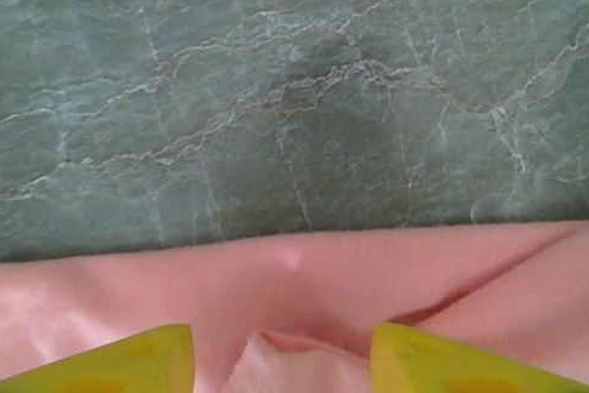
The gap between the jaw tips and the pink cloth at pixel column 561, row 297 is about 6 cm.
